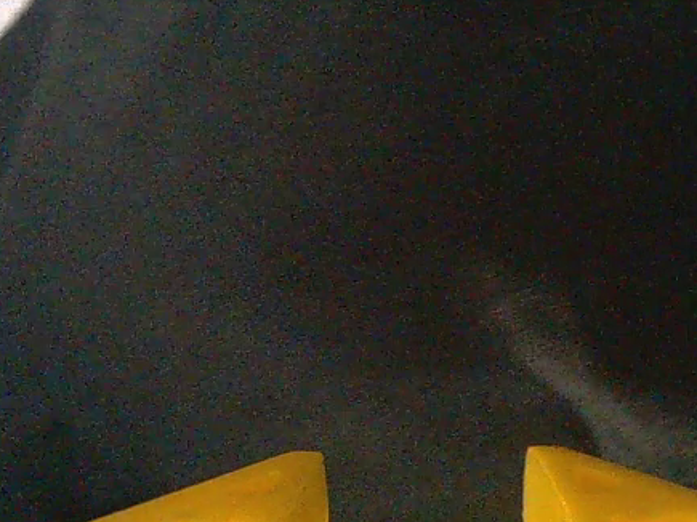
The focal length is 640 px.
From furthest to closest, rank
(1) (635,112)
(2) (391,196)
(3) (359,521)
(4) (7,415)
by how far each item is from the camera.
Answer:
(4) (7,415), (3) (359,521), (2) (391,196), (1) (635,112)

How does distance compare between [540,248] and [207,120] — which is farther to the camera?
[207,120]

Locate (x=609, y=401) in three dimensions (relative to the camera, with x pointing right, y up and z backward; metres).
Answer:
(0.041, -0.022, -0.097)

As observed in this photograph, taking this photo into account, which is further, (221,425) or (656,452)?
(221,425)

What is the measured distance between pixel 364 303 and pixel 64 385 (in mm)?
96

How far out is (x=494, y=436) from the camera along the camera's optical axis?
109 millimetres

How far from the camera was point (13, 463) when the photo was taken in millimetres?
193

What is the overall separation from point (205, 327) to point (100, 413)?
5.1cm

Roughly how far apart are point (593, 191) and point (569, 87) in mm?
15

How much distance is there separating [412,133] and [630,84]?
34 mm

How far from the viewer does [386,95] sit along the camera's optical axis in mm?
101

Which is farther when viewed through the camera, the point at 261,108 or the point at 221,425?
the point at 221,425

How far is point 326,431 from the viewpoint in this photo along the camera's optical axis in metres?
0.13

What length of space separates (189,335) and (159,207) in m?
0.03

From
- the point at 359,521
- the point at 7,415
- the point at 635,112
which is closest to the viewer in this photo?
the point at 635,112

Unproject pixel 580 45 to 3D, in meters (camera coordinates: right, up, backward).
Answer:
(0.032, 0.030, -0.085)

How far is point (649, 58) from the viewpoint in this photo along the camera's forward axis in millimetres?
81

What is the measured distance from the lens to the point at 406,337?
112 millimetres

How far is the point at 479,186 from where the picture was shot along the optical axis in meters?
0.10

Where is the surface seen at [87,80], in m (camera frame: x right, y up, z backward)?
(-0.053, 0.037, -0.134)

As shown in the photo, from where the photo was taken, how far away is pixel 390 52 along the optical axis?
9.9cm

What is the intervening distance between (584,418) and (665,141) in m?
0.05

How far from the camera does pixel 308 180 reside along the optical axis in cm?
11.2
